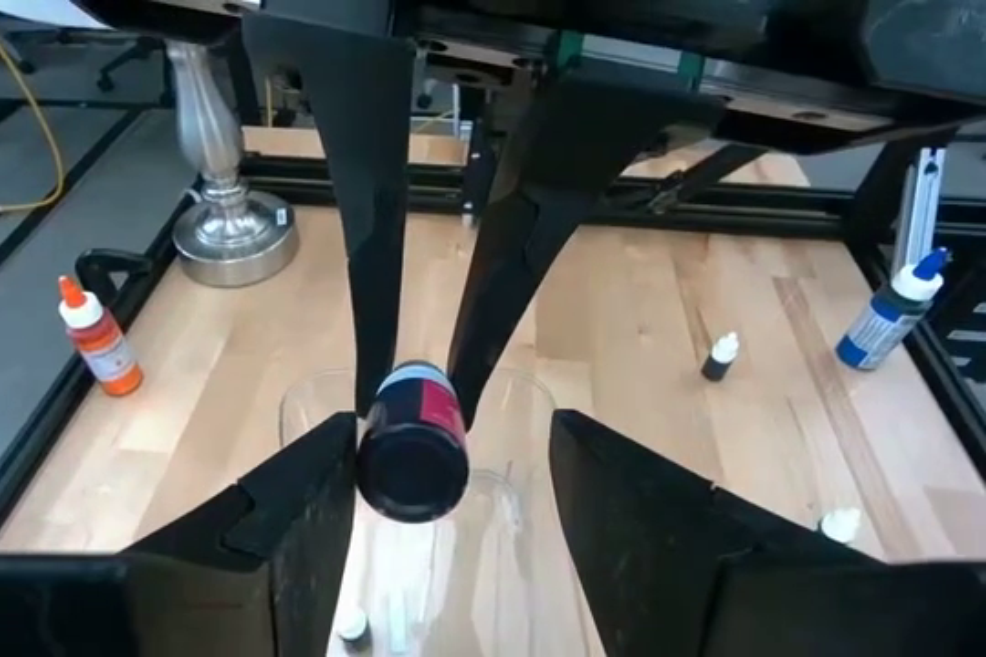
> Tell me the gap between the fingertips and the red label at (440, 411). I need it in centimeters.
0.6
